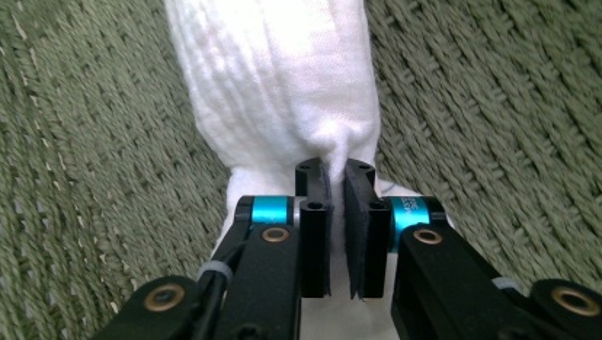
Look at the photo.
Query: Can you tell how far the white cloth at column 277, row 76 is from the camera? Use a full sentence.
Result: In camera coordinates, the white cloth at column 277, row 76 has a depth of 12.4 centimeters.
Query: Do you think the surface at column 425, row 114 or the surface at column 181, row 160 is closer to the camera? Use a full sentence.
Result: Checking the surface at column 425, row 114 against the surface at column 181, row 160, the one with less depth is the surface at column 425, row 114.
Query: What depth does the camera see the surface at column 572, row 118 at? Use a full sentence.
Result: The camera is separated from the surface at column 572, row 118 by 11.4 centimeters.
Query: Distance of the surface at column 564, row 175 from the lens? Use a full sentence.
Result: In camera coordinates, the surface at column 564, row 175 has a depth of 11.5 centimeters.
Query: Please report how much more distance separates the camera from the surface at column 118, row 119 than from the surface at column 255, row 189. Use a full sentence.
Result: The extra depth of the surface at column 118, row 119 over the surface at column 255, row 189 is 3.7 centimeters.
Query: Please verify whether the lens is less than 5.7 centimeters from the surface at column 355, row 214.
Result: nope
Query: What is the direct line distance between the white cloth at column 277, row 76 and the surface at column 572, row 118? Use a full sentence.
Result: The distance of the white cloth at column 277, row 76 from the surface at column 572, row 118 is about 11.1 centimeters.
